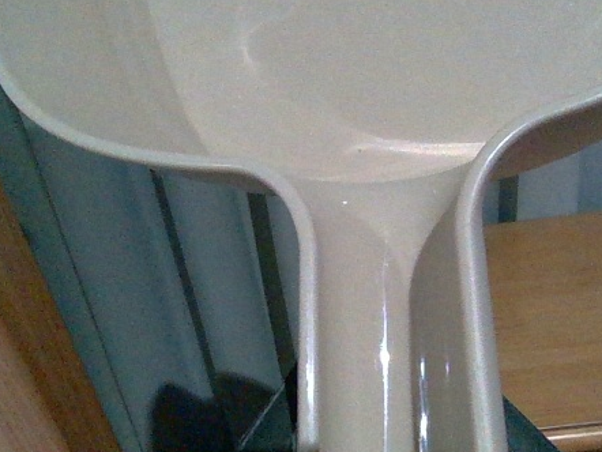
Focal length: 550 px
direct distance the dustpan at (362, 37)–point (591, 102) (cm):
11.0
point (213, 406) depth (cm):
101.4
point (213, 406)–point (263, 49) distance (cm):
92.9
